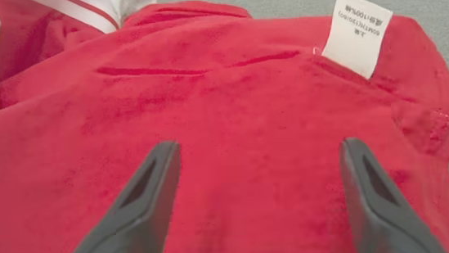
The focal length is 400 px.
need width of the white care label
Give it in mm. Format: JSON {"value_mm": 23}
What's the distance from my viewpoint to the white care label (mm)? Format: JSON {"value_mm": 177}
